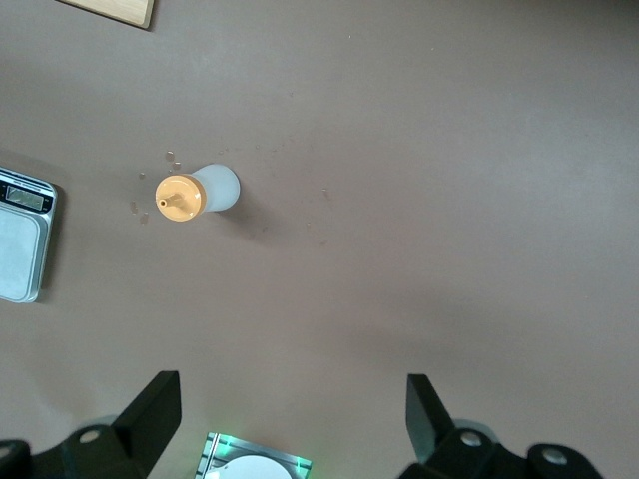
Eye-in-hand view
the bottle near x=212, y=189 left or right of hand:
Left
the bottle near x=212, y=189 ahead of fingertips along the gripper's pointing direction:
336 mm
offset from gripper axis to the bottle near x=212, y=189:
Left 124 mm, up 87 mm
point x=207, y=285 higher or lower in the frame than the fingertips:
Higher
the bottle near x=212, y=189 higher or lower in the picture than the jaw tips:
Higher
